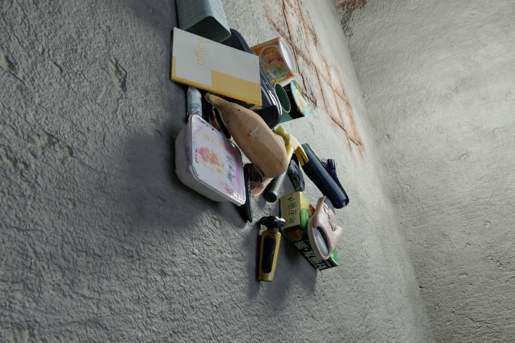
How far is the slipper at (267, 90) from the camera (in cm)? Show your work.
Edges: (231, 28), (274, 126)
True size parallel to the image plane ~ 25.6 cm
Size in the image = sqrt((274 - 231)**2 + (126 - 28)**2) = 107 px
Focal length ~ 440 px
Distance from the camera = focal length * true size / size in the image = 440 * 25.6 / 107 = 105.3 cm
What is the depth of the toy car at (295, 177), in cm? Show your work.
Edges: (289, 162), (303, 190)
True size parallel to the image plane ~ 9.3 cm
Size in the image = sqrt((303 - 289)**2 + (190 - 162)**2) = 31 px
Distance from the camera = focal length * true size / size in the image = 440 * 9.3 / 31 = 132.0 cm
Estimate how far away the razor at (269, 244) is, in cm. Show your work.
Edges: (272, 215), (270, 281)
True size parallel to the image plane ~ 14.5 cm
Size in the image = sqrt((272 - 270)**2 + (281 - 215)**2) = 66 px
Distance from the camera = focal length * true size / size in the image = 440 * 14.5 / 66 = 96.7 cm
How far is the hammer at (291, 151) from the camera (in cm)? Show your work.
Edges: (283, 126), (270, 202)
True size parallel to the image plane ~ 21.2 cm
Size in the image = sqrt((283 - 270)**2 + (202 - 126)**2) = 77 px
Distance from the camera = focal length * true size / size in the image = 440 * 21.2 / 77 = 121.1 cm
